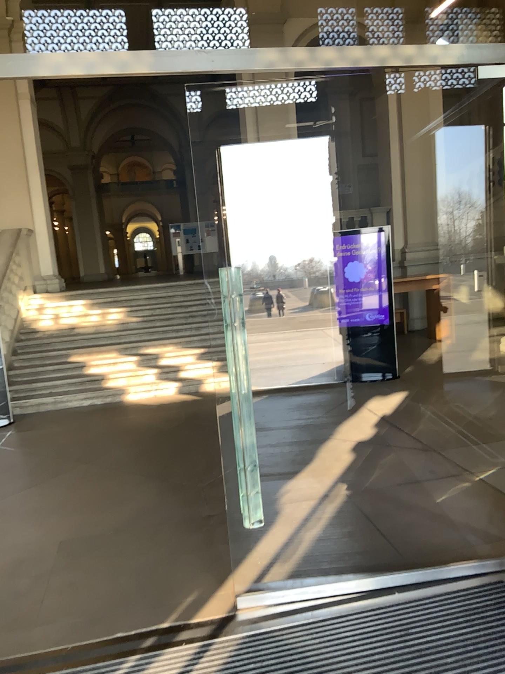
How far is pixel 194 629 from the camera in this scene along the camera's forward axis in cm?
243

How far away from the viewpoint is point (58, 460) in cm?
472

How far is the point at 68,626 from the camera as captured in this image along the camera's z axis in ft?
8.19

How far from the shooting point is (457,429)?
4.69 m

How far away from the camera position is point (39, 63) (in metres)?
2.06

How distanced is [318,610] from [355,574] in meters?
0.34

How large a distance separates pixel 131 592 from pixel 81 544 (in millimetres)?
644

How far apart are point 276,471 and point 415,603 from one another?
69.7 inches

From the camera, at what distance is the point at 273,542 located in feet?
10.1

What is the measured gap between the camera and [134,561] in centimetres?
301

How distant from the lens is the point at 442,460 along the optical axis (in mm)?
4031

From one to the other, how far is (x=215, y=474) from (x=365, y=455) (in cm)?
114

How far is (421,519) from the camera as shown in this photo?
3.24 m

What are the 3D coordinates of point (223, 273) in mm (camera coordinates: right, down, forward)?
(-120, -241, 2428)

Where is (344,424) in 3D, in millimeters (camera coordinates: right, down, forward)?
(825, 834, 4969)

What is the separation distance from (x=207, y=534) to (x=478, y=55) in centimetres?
277

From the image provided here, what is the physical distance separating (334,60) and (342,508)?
250 cm

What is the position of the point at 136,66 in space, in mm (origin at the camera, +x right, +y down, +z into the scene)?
(-427, -982, 2092)
